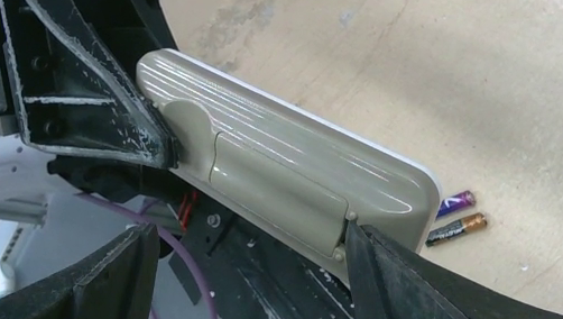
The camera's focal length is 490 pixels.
line length pixel column 117, row 165 to pixel column 472, row 122 (cm) = 29.2
pixel column 500, row 180 distance from viewpoint (cm) = 32.8
pixel column 167, row 35 depth (from camera) (cm) = 22.2
pixel column 117, row 165 depth (from camera) (cm) = 42.5
3D dist pixel column 131, row 206 to pixel column 500, row 180 (cm) = 42.5
direct distance pixel column 99, row 108–pixel column 167, row 35 (cm) = 4.9
camera range to pixel column 131, row 206 (cm) = 59.4
